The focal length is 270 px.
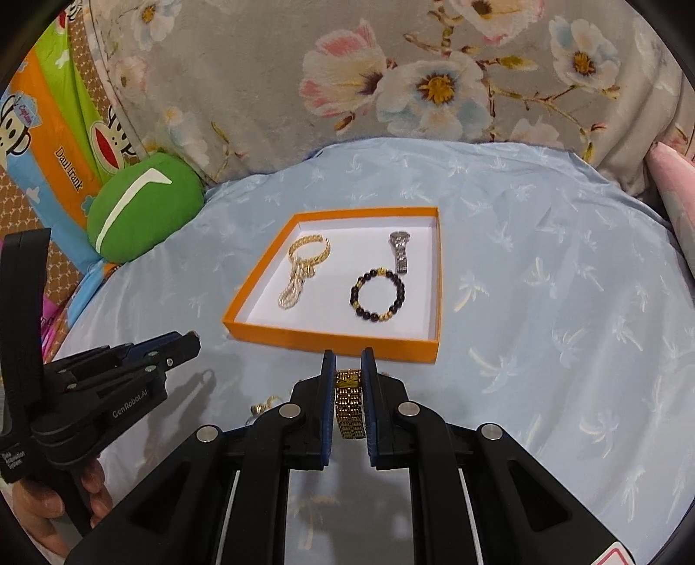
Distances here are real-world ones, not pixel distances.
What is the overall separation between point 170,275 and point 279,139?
14.28 inches

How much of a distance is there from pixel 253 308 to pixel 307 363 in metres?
0.105

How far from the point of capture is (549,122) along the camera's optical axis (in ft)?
1.081

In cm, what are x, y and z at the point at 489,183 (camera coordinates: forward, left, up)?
(36.0, -22.3, 17.3)

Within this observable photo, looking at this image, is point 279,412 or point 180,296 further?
point 180,296

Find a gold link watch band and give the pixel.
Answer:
[348,406]

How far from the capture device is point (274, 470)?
5.3 centimetres

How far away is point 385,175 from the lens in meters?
0.423

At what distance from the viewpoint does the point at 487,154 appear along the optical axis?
398 millimetres

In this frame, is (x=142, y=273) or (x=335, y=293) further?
(x=142, y=273)

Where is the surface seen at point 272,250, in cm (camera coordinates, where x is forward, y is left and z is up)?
(33.3, 9.8, 5.4)

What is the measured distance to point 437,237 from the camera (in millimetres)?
301

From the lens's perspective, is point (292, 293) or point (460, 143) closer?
point (292, 293)

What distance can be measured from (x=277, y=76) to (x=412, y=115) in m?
0.272

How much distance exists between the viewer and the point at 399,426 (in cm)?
7.3

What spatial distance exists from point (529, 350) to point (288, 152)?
0.581 m

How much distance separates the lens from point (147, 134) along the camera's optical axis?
498 mm

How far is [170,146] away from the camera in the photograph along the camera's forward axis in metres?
0.526
